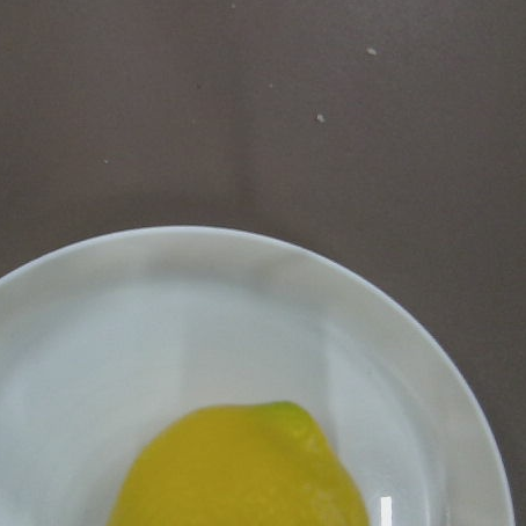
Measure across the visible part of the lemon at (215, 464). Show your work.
True size ≈ 5.0 cm
Endpoints: (133, 464), (340, 464)
Apparent size = 340 - 133 = 207 px
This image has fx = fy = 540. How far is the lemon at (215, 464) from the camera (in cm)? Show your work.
Depth = focal length · true size / apparent size = 540 · 5.0 / 207 = 13.0 cm
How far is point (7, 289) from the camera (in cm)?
14.6
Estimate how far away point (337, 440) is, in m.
0.165
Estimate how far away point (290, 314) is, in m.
0.162
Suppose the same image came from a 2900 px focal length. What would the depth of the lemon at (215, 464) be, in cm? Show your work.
Depth = focal length · true size / apparent size = 2900 · 5.0 / 207 = 70.0 cm
